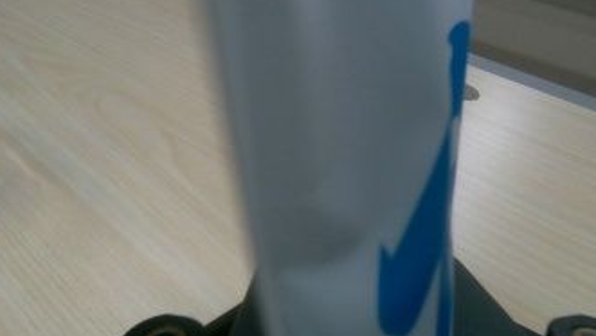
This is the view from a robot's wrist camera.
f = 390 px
<question>Where along the depth axis is the point at (6, 209), counting from the camera in mm? Tell me briefly.</question>
<answer>193 mm, roughly.</answer>
<question>For the log: distance between the point at (191, 31) and the point at (6, 209) in mm? Tell me briefly.</question>
<answer>Estimated: 278 mm.</answer>
<question>depth from camera for the point at (191, 31)
Report lengths in mm. Tell me briefly.</question>
<answer>I'd say 414 mm.</answer>
<question>What's the straight distance from the point at (69, 0) over to the point at (161, 261) in mm? Tell me briefly.</question>
<answer>Straight line: 393 mm.</answer>
<question>I'd like the distance from the camera to the point at (220, 225). Report lengths in mm. Tell me briefly.</question>
<answer>It's 203 mm away.</answer>
<question>Which sits closer to the camera, the point at (159, 202) or the point at (69, 0), in this frame? Tell me briefly.</question>
<answer>The point at (159, 202) is closer.</answer>
